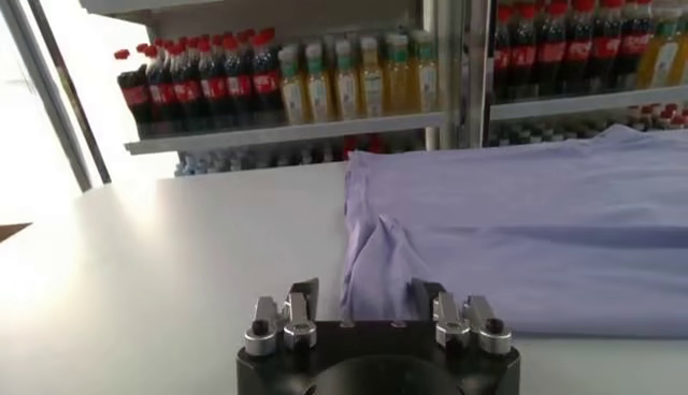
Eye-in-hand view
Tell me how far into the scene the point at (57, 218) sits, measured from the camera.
It's 388 millimeters away.

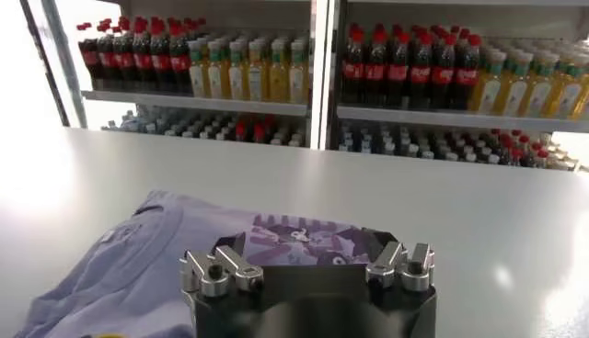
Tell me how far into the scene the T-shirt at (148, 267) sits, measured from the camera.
It's 266 millimeters away.

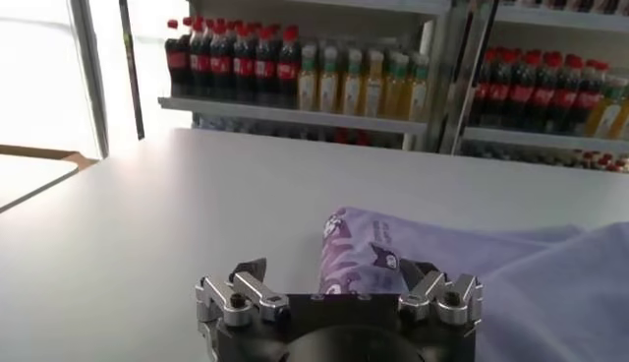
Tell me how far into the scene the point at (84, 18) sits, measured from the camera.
It's 1557 millimeters away.

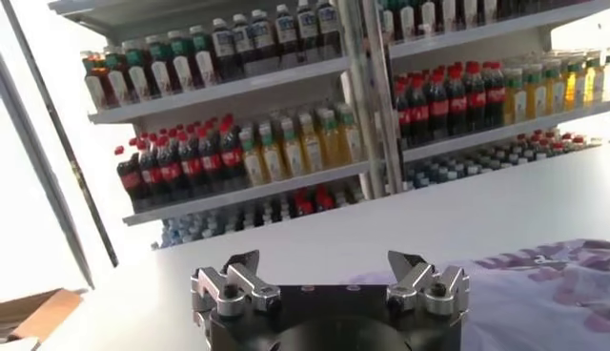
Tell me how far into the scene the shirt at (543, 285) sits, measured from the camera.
It's 286 millimeters away.

